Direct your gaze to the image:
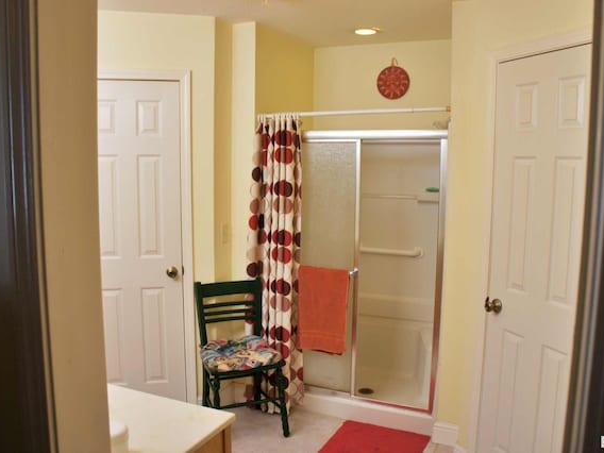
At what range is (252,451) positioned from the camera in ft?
9.15

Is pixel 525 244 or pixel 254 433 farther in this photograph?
pixel 254 433

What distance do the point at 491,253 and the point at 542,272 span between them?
301 millimetres

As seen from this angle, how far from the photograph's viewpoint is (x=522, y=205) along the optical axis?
2.18 m

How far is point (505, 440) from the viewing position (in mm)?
2327

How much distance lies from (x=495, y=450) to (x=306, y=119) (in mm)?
2495

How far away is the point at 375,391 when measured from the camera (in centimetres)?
336

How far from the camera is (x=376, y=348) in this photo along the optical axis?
12.2 ft

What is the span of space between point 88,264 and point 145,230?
2454 mm

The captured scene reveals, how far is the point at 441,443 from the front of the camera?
283 cm

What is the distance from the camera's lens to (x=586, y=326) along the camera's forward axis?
64 centimetres

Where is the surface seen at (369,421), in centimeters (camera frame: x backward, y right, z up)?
(-313, 43, -123)

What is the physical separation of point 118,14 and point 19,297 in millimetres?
2769

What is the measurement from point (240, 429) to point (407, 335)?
54.6 inches

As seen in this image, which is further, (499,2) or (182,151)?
(182,151)

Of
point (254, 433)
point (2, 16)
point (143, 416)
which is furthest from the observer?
point (254, 433)

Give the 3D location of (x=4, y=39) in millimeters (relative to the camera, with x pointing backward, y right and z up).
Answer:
(-649, -385, 242)

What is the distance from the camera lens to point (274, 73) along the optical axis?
135 inches

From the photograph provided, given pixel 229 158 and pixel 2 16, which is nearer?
pixel 2 16

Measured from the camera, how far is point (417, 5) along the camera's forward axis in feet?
9.10

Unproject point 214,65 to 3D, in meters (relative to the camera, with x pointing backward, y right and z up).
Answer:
(-3.09, -0.54, 1.00)

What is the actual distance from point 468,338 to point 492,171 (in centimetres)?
89

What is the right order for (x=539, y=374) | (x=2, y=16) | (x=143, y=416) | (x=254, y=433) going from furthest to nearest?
(x=254, y=433), (x=539, y=374), (x=143, y=416), (x=2, y=16)
